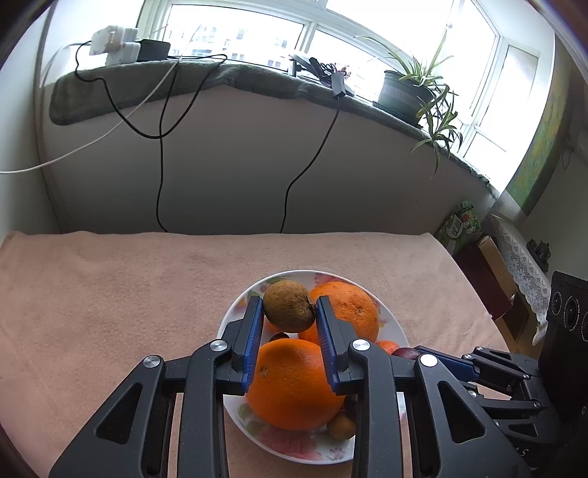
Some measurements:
What distance separates the spot at x=291, y=382 from the camera?
Answer:
0.105 meters
From the viewpoint of this shot, is the flowered plate at x=235, y=313 under 0.07 meters away?
Answer:
no
From the camera, how far is the potted plant at x=404, y=92?
Answer:
0.388 meters
How far off is the brown kiwi at x=288, y=305 from whoever took this picture?
Answer:
0.111 meters
Would the spot at x=300, y=246 be more than 0.16 meters from the camera in this shot?
Answer:
yes
For this image, determine the depth of the pink cloth at x=110, y=287.
Answer:
0.171 meters
What's the depth of the spot at x=388, y=161 in this frame?
Answer:
0.445 meters
